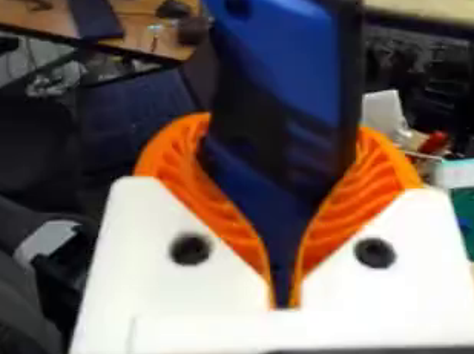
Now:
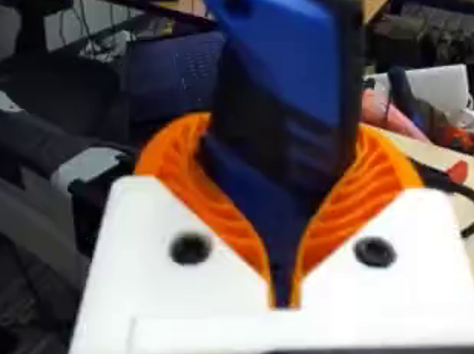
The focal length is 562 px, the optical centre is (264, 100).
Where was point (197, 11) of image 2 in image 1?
[144, 48]
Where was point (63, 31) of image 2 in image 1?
[10, 67]
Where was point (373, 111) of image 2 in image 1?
hidden
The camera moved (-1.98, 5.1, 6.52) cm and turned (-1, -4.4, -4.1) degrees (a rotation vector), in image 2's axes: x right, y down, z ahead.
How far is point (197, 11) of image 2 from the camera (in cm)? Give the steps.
Match in image 1: (144, 48)
Lens distortion: small
Without the rotation = (144, 48) rotated by (1, 4.4, 4.1) degrees = (193, 32)
Parallax in y = 32 - 11 = 21 px
Pixels from centre = 32 - 100 = -68 px
Depth = (focal length * move down - pixels from centre * move ahead) / parallax = (562 * 5.1 - (-68) * 6.52) / 21 = (2866.2 - (-443.36)) / 21 = 3309.56 / 21 = 157.6 cm
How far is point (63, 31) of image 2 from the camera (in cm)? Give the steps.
Match in image 1: (10, 67)
Lens distortion: small
Without the rotation = (10, 67) rotated by (1, 4.4, 4.1) degrees = (63, 42)
Parallax in y = 42 - 31 = 11 px
Pixels from centre = 42 - 100 = -58 px
Depth = (focal length * move down - pixels from centre * move ahead) / parallax = (562 * 5.1 - (-58) * 6.52) / 11 = (2866.2 - (-378.16)) / 11 = 3244.36 / 11 = 294.9 cm
